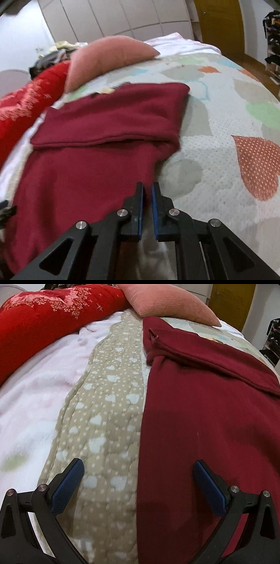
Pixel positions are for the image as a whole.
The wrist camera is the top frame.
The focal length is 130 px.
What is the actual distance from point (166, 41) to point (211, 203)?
3.563 ft

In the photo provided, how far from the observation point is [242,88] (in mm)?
215

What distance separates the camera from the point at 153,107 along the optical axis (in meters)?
0.196

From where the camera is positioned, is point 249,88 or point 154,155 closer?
point 154,155

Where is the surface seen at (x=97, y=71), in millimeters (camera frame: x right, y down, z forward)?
(-175, -285, 480)

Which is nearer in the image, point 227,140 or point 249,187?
point 249,187

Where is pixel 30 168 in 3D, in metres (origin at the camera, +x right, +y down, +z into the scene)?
(-0.265, 0.058, 0.233)

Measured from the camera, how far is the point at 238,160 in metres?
0.126

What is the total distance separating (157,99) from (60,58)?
0.984 m

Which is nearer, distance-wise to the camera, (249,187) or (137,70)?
(249,187)

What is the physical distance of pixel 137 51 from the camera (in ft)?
1.508

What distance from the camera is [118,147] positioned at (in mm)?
183

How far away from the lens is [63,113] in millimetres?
296

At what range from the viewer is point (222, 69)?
29.5cm

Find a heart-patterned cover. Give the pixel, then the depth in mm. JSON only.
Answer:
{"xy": [240, 151], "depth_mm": 132}

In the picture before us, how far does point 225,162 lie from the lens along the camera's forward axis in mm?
131

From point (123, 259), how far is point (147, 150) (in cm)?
12.7

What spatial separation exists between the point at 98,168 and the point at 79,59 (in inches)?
20.91
